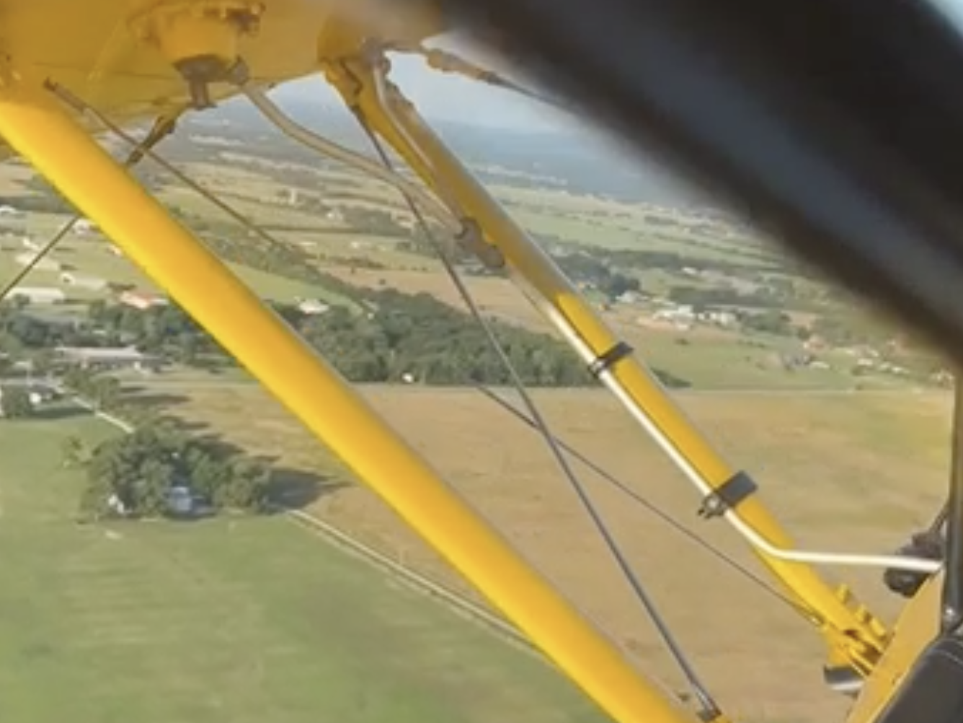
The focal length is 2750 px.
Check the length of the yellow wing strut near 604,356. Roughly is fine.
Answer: 81 centimetres.
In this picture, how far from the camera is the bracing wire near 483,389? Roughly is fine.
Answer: 294 centimetres.
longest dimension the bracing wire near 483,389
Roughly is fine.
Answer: 95 centimetres.
